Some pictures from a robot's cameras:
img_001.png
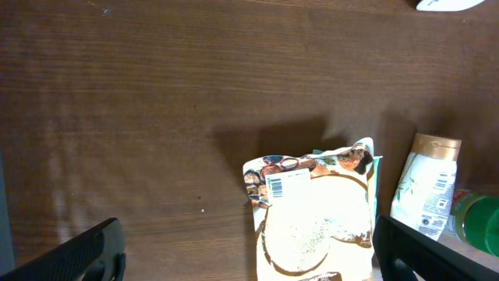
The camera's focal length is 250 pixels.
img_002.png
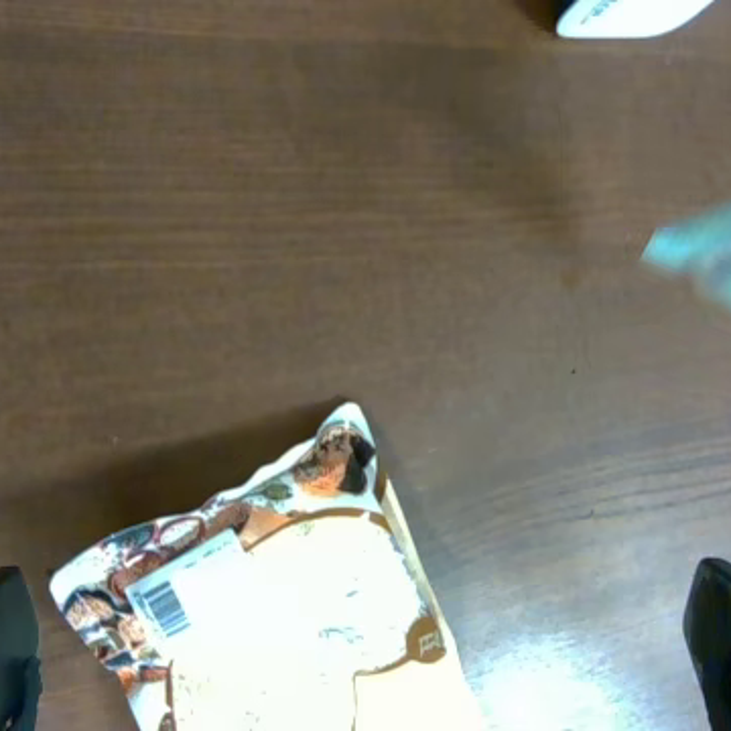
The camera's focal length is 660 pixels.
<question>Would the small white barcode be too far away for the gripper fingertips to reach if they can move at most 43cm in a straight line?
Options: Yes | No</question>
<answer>No</answer>
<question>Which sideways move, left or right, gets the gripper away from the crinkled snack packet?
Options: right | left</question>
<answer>right</answer>
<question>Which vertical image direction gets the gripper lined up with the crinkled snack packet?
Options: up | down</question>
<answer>down</answer>
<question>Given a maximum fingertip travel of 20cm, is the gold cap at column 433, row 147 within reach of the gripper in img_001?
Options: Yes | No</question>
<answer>No</answer>
